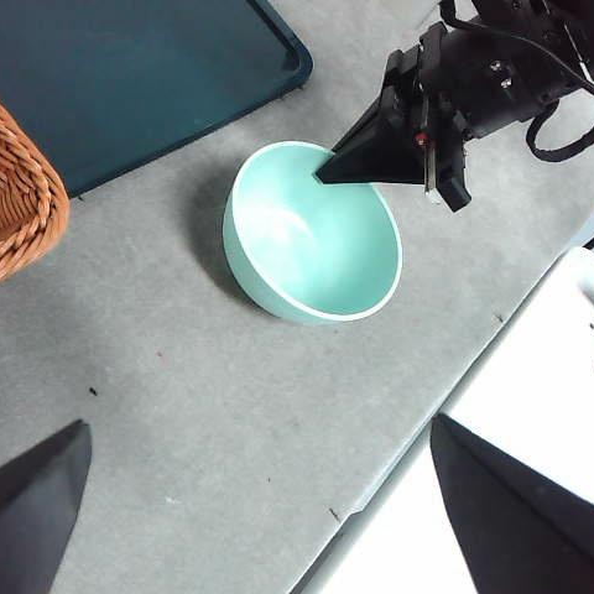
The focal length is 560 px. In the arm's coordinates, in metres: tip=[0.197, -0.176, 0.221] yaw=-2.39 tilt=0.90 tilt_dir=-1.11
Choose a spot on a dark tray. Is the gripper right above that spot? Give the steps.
Dark tray: at (104, 87)
Where the gripper would land: (135, 529)
Gap right in the image ~ -0.052 m
Gap up in the image ~ 0.276 m
Image right, in the arm's axes = (cos(yaw), sin(yaw)) = (cos(-2.39), sin(-2.39)) = (-0.731, -0.683)
Image up, in the arm's axes = (-sin(yaw), cos(yaw)) = (0.683, -0.731)
Move = gap right * image right + gap up * image up = -0.052 * (-0.731, -0.683) + 0.276 * (0.683, -0.731) = (0.227, -0.166) m
Goal = tip + move = (0.197, -0.176) + (0.227, -0.166) = (0.424, -0.342) m
Length of the move = sqrt(0.227**2 + (-0.166)**2) = 0.281 m
Lined up (within 0.02 m)? 0.281 >= 0.02, so no
